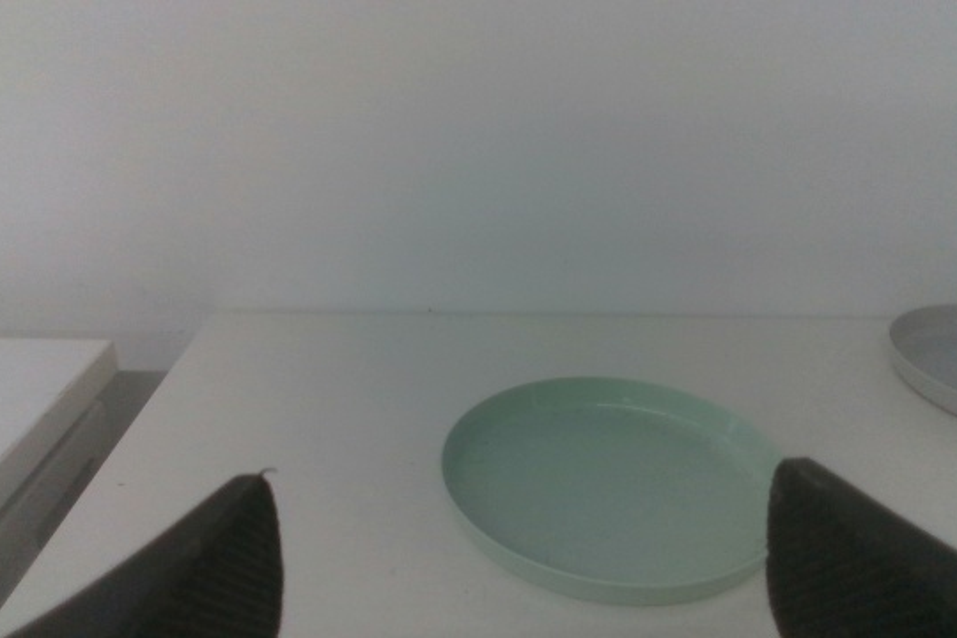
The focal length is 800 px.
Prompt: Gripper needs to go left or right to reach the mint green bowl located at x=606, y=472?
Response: I'm going with right.

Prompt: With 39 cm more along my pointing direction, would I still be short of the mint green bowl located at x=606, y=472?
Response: no

